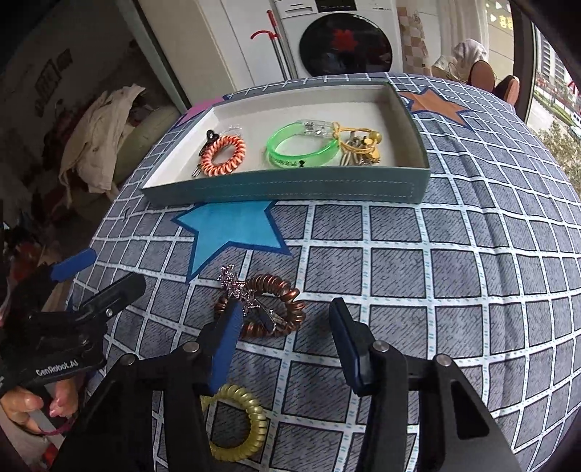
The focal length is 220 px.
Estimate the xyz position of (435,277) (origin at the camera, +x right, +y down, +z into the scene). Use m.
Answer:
(0.099, 0.019, 0.121)

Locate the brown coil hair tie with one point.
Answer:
(295, 316)

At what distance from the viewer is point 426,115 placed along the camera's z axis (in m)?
0.215

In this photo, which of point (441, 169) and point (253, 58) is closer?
point (441, 169)

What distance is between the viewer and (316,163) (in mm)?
195

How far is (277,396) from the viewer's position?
11.0 centimetres

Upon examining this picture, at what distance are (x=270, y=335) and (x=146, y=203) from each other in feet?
0.811

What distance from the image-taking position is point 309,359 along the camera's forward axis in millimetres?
118

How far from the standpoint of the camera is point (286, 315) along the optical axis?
0.435 feet

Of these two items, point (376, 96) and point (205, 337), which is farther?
point (376, 96)

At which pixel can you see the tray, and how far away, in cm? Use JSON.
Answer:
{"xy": [291, 191], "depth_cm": 17.7}

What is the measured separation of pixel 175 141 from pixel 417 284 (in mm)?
326

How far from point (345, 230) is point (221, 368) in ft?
0.402

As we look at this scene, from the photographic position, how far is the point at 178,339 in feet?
0.476

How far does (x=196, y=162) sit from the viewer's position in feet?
0.893

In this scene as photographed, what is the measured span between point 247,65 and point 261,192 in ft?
4.206

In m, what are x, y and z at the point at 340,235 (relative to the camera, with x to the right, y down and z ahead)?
(0.040, -0.009, 0.157)

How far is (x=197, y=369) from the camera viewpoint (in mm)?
65

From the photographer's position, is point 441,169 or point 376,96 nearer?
point 441,169
